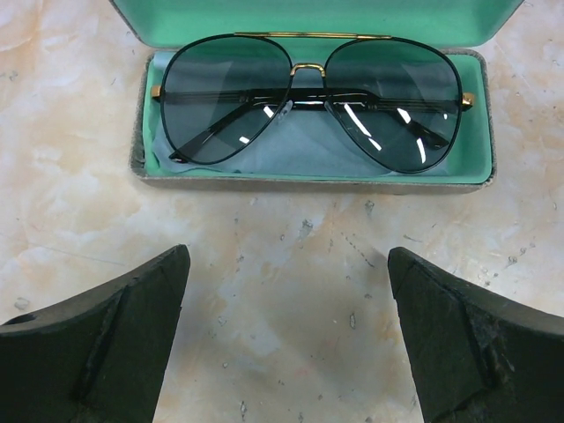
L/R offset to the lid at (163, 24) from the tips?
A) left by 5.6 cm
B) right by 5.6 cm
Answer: A
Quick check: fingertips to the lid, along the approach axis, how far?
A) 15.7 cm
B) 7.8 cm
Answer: B
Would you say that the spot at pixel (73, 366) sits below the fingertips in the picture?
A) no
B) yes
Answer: B
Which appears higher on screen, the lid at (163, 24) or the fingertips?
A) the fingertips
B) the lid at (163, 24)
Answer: B
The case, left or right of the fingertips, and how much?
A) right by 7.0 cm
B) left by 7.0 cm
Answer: A
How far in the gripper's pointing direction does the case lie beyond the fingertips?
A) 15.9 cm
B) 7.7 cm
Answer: B
